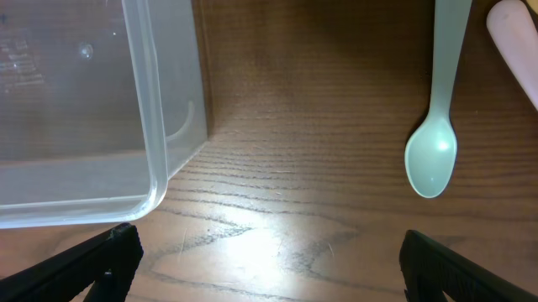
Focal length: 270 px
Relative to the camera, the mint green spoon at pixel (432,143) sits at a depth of 184 millimeters.
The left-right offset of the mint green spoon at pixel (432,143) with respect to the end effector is 112 millimeters to the right.
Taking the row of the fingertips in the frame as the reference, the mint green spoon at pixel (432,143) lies above it.
